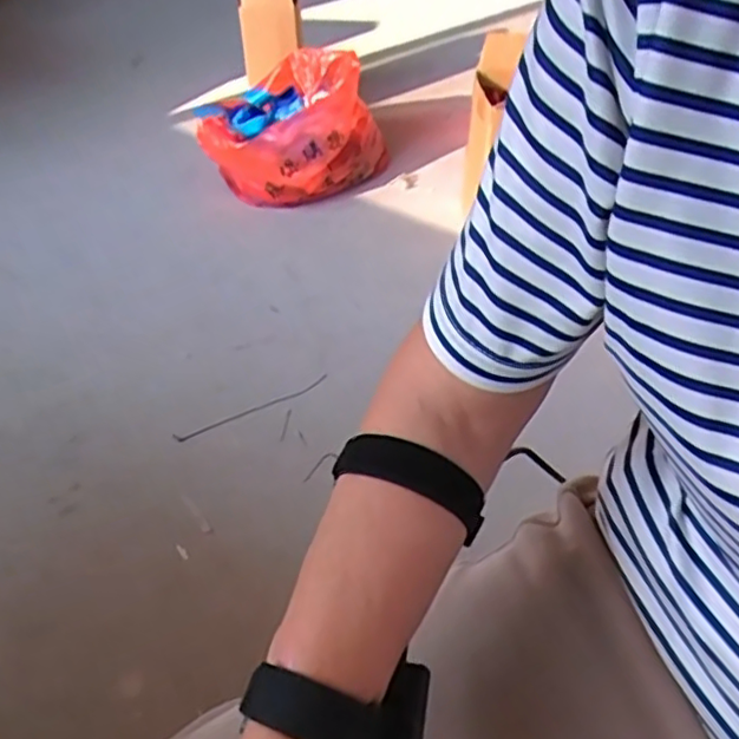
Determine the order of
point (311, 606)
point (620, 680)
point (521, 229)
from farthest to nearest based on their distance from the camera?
point (620, 680)
point (311, 606)
point (521, 229)

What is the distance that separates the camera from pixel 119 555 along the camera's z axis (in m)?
1.002

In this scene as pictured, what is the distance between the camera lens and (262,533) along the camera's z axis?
1.034 metres

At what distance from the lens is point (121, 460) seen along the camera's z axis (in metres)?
1.131

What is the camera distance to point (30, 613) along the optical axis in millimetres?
924

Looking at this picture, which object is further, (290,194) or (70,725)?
(290,194)

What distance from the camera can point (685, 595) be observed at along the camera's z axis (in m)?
0.332

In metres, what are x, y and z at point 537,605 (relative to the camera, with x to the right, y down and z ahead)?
(0.093, 0.131, 0.394)

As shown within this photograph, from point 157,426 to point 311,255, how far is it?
1.631 ft

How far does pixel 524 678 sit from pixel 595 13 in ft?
1.018

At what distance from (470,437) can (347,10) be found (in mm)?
2127

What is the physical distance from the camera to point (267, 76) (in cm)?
159.7

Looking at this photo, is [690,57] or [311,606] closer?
[690,57]

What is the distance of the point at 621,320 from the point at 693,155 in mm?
60

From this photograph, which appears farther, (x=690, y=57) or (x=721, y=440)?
(x=721, y=440)

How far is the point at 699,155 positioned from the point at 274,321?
3.818ft

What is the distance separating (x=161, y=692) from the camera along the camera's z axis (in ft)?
2.888

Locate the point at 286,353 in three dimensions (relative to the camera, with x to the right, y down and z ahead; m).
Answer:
(-0.156, -0.030, 1.335)

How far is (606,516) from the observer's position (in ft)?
1.286

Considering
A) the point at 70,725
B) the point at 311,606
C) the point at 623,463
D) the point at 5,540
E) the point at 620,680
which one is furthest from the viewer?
the point at 5,540

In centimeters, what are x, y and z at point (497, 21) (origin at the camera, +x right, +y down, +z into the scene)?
(37.9, -102.8, 210.0)

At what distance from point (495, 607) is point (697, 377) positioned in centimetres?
21.1

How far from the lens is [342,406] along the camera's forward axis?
1.204 metres
